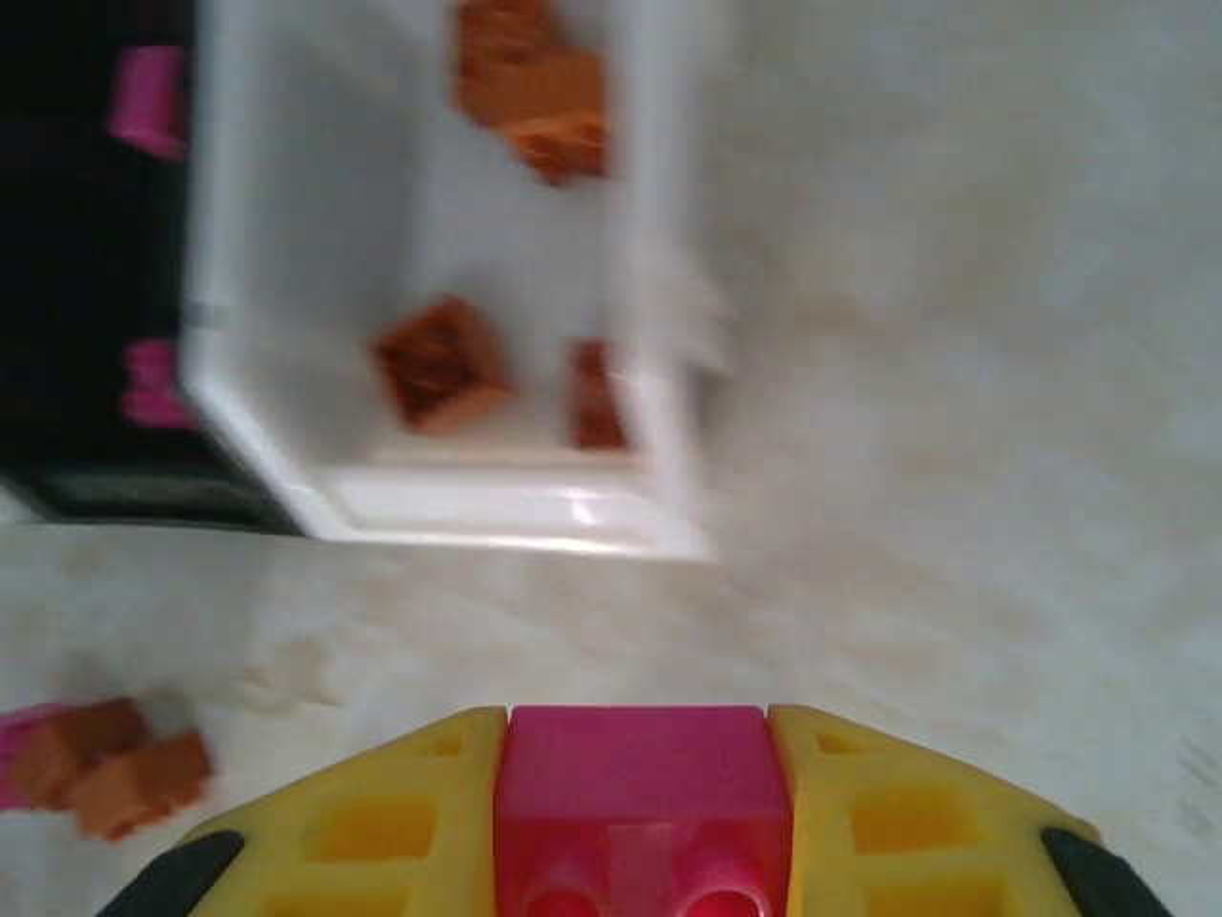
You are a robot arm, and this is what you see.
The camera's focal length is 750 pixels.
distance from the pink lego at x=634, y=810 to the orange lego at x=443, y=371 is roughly 17 cm
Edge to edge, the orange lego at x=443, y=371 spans 4 cm.
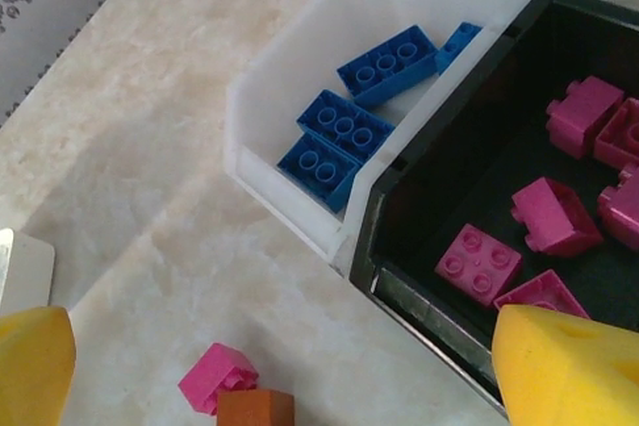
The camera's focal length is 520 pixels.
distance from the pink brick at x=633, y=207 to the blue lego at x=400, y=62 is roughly 17 cm
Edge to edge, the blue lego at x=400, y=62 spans 4 cm.
